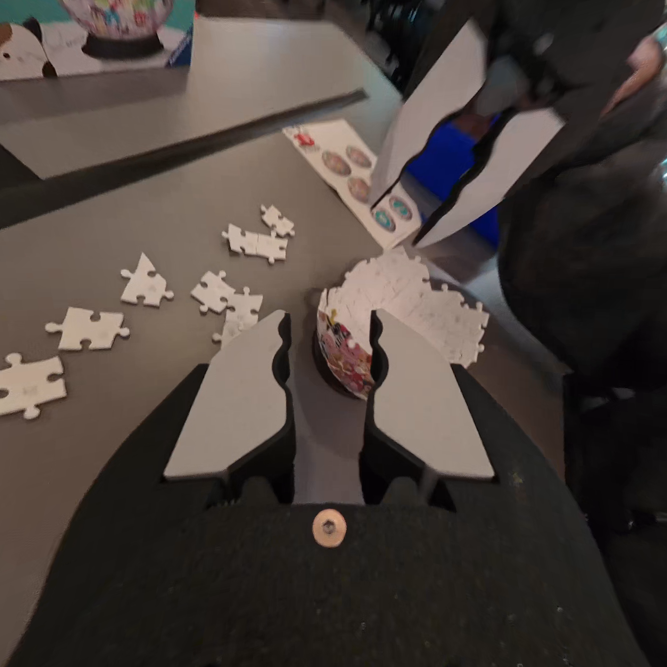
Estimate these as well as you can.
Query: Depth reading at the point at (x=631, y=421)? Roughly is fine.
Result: approx. 0.34 metres
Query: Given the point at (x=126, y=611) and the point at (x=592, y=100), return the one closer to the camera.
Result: the point at (x=126, y=611)
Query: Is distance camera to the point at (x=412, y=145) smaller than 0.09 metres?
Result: nope
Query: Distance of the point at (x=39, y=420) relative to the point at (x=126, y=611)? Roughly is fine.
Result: approx. 0.17 metres
